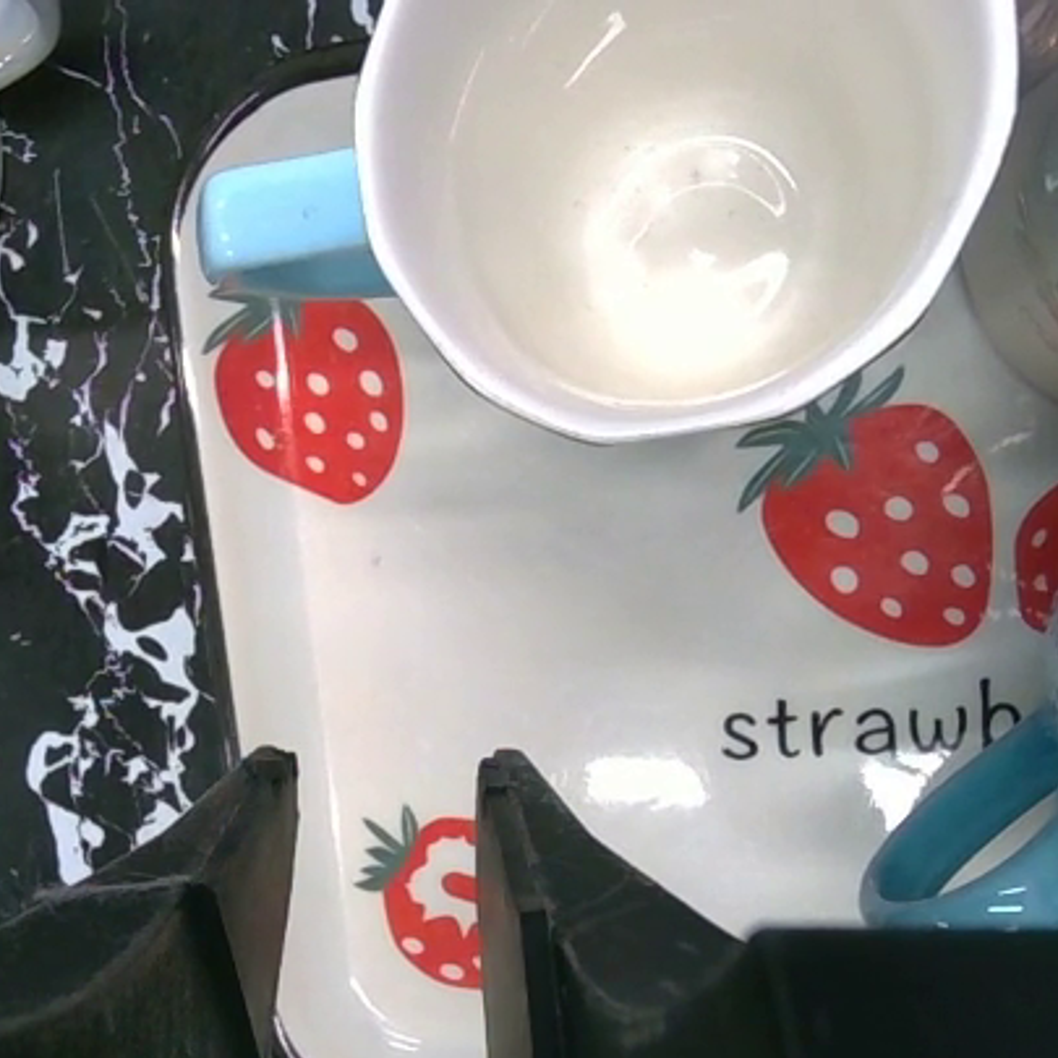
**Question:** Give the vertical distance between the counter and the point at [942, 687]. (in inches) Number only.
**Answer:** 0.0

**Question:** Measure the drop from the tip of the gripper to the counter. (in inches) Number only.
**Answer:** 5.2

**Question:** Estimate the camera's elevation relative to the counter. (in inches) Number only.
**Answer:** 10.6

